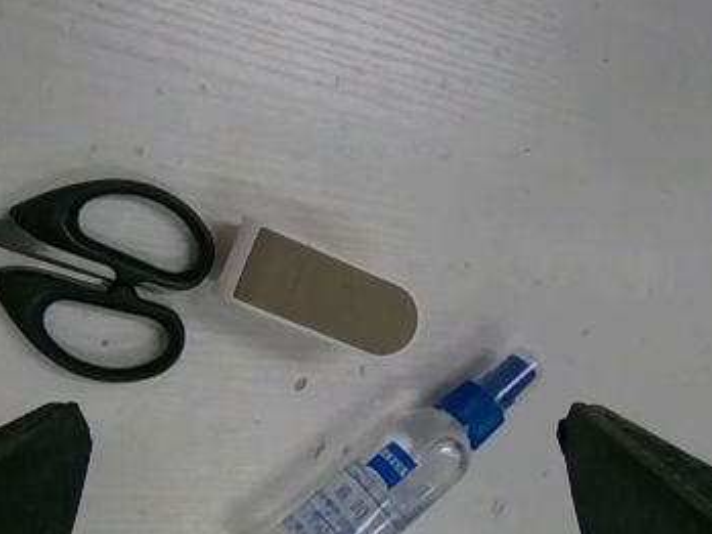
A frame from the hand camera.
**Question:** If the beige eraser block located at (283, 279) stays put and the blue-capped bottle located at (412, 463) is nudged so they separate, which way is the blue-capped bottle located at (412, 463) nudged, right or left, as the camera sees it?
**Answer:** right

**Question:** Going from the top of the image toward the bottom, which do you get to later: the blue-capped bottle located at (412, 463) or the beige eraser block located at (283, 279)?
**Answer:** the blue-capped bottle

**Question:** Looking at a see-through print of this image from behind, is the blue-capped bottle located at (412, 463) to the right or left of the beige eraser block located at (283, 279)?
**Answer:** left

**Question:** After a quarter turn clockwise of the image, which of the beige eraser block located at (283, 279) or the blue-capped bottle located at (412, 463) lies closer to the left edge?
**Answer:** the blue-capped bottle

